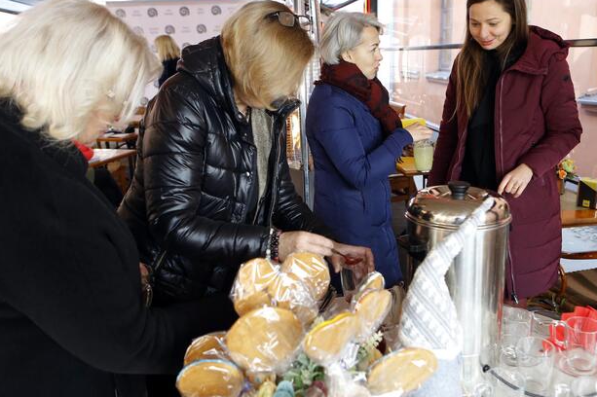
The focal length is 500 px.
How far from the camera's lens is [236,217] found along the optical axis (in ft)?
4.39

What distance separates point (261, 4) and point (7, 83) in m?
0.66

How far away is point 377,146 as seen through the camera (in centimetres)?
200

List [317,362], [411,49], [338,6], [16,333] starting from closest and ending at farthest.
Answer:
[317,362]
[16,333]
[411,49]
[338,6]

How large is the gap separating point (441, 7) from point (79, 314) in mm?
7239

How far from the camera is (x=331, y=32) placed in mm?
1944

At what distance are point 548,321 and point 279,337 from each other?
0.75 metres

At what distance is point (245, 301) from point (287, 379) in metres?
0.13

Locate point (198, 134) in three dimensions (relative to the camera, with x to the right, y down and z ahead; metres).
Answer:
(-0.24, -0.16, 1.22)

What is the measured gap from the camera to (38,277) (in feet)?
2.31

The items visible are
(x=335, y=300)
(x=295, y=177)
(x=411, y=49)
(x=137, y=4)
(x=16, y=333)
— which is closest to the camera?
(x=16, y=333)

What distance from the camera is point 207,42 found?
1273 mm

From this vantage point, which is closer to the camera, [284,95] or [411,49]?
[284,95]

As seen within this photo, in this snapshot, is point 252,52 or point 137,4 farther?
point 137,4

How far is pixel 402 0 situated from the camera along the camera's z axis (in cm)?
872

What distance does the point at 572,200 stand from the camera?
2.70 metres

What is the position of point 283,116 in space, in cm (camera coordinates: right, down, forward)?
(-4, -23, 142)

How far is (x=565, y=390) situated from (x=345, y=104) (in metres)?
1.27

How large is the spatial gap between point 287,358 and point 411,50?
8216 millimetres

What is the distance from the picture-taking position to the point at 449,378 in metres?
0.71

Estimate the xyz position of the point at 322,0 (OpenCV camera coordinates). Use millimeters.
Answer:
(678, -5532, 13975)

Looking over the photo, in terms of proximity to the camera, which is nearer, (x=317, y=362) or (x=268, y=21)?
(x=317, y=362)

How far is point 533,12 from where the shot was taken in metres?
4.05
